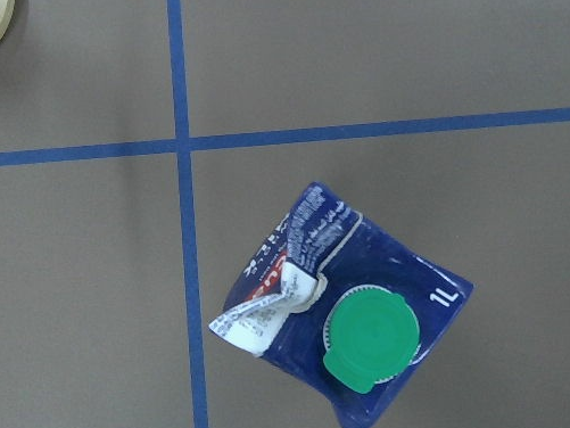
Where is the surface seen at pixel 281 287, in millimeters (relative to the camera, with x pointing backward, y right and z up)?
(-179, -1, -25)

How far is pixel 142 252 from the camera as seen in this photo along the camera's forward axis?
0.383 m

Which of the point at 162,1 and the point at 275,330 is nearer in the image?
the point at 275,330

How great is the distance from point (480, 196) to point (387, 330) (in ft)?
0.764

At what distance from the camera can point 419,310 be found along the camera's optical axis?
0.629 feet

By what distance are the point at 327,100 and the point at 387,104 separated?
0.044 meters

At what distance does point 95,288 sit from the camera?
0.381 metres

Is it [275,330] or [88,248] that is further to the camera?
[88,248]

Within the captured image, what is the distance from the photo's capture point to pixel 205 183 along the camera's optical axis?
385 mm

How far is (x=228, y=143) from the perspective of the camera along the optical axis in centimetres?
38.7

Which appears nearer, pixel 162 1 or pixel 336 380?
pixel 336 380

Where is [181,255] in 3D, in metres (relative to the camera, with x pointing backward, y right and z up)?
(-0.382, -0.075, -0.030)

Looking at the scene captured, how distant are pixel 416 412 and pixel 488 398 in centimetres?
5.2

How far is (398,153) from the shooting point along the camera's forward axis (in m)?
0.385

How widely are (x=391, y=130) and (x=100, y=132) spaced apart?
21.3 cm

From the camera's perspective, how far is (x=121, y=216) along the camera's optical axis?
15.14 inches

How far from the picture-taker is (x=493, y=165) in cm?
38.3

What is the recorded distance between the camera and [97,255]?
38.3 cm

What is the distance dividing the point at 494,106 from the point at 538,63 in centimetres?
4.7

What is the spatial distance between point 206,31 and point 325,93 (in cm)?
10.0

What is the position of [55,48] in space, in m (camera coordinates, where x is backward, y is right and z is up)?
(-0.393, -0.170, 0.123)
